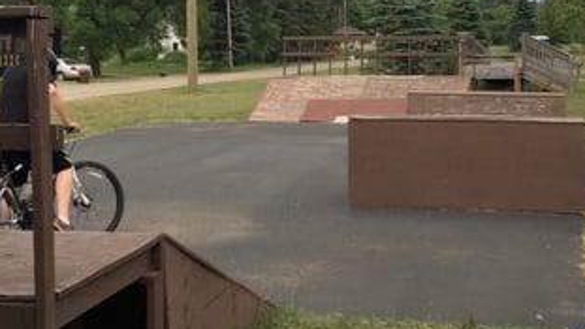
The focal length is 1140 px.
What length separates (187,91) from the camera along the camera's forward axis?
35283 mm

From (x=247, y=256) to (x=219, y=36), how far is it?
6555 centimetres

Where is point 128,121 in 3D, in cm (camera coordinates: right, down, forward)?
(-329, -87, 2267)

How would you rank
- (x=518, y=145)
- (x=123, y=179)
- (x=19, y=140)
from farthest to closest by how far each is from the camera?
(x=123, y=179) → (x=518, y=145) → (x=19, y=140)

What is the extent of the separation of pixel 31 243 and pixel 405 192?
6.24 metres

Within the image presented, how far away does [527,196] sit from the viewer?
416 inches

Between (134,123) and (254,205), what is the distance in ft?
38.6

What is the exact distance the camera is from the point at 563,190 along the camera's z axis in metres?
10.5

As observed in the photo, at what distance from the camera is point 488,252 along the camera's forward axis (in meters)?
8.53

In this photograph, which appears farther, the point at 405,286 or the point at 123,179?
the point at 123,179

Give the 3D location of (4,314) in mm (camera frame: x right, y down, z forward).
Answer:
(-949, 498, 3710)

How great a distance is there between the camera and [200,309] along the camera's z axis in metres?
5.11

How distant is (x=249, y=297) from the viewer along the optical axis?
19.4 feet

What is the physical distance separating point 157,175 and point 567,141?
4.99 metres

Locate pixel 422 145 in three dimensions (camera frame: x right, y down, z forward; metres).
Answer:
(1.21, -0.18, 10.81)

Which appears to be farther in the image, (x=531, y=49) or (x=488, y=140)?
(x=531, y=49)

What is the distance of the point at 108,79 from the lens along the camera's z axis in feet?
178

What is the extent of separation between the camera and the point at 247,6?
78.8 m

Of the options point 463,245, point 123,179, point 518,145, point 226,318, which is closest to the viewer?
point 226,318

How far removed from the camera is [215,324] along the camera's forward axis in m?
5.37

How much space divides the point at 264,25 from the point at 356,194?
223 feet

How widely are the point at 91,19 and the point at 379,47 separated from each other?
74.6 feet

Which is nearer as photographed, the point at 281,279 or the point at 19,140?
the point at 19,140
